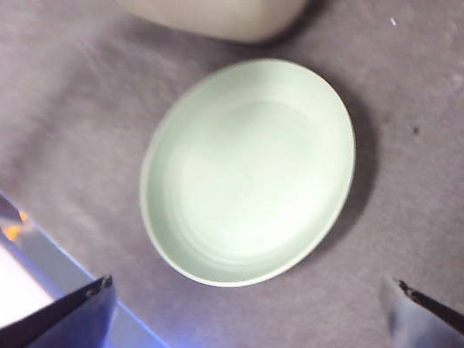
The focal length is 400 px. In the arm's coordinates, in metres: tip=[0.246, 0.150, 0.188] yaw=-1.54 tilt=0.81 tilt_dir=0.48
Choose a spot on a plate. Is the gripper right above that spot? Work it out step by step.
Plate: pixel (248, 171)
Where the gripper would land: (349, 322)
Offset right in the picture ≈ -0.077 m
Offset up in the picture ≈ 0.129 m
Picture right, in the arm's axes = (cos(yaw), sin(yaw)) = (cos(-1.54), sin(-1.54)) = (0.031, -1.000)
Picture up, in the arm's axes = (-sin(yaw), cos(yaw)) = (1.000, 0.031)
Move = offset right · picture right + offset up · picture up = -0.077 · (0.031, -1.000) + 0.129 · (1.000, 0.031) = (0.127, 0.081) m
Target = tip + move = (0.246, 0.150) + (0.127, 0.081) = (0.373, 0.231) m
Length of the move = √(0.127² + 0.081²) = 0.151 m
Lined up (within 0.02 m)? 0.151 ≥ 0.02, so no
